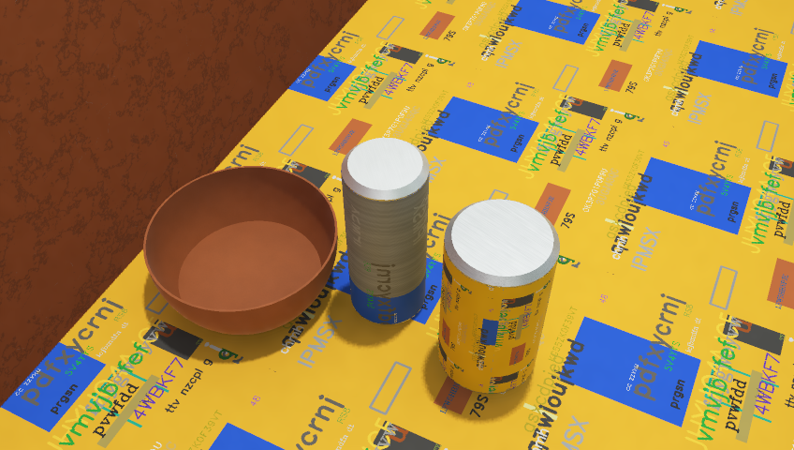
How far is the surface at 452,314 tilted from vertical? 0°
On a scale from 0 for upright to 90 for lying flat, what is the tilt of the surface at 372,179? 90°
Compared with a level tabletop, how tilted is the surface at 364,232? 90°
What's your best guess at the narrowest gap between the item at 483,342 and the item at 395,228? 0.023 metres
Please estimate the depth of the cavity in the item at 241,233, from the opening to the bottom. 0.045 metres
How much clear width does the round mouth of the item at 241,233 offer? 0.129 metres
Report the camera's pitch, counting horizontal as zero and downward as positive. 48°
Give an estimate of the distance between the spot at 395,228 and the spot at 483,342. 0.086 metres
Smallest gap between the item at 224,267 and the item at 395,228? 0.009 metres
